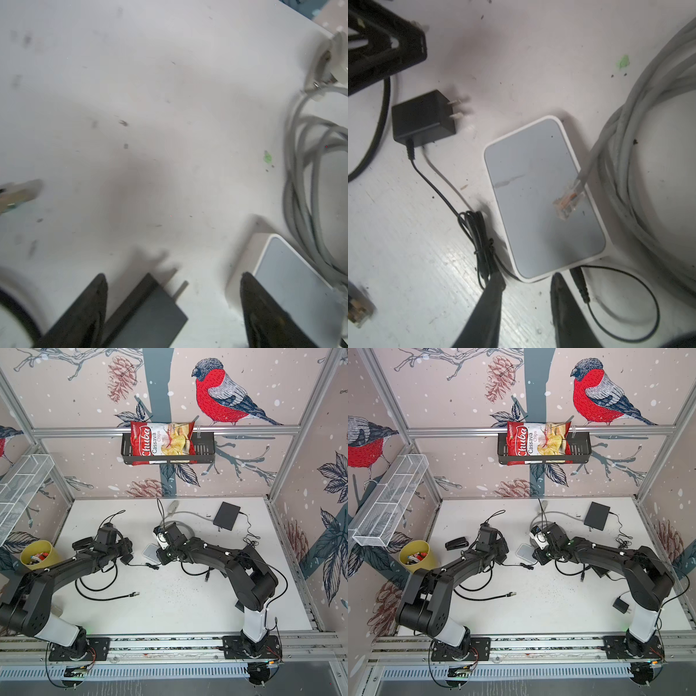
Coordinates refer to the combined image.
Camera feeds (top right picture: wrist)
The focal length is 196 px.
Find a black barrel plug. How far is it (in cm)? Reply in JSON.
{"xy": [578, 278], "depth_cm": 13.5}
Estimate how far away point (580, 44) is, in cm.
18.2
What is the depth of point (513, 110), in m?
0.185
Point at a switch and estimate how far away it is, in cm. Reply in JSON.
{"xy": [541, 195], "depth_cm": 14.3}
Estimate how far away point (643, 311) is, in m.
0.137
